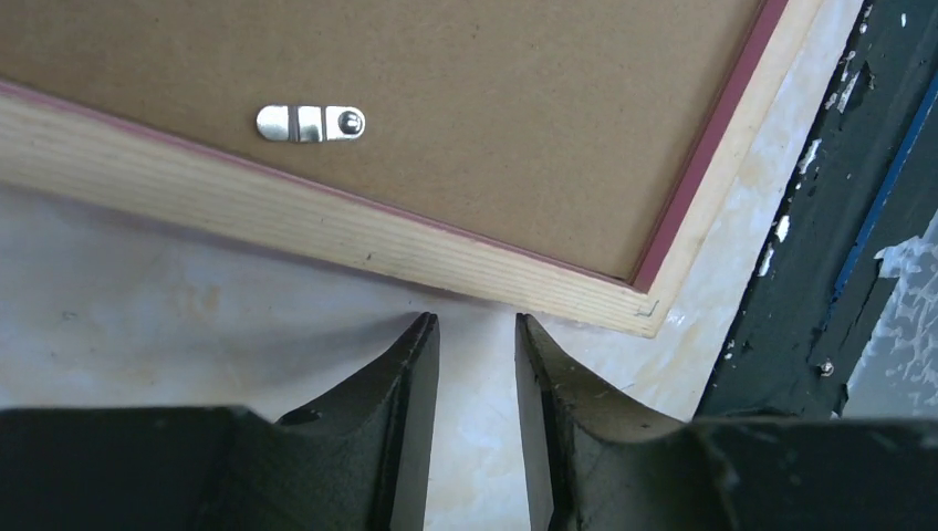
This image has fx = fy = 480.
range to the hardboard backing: 0.133 m
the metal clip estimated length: 0.024 m
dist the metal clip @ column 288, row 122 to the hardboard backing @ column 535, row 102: 0.066 m
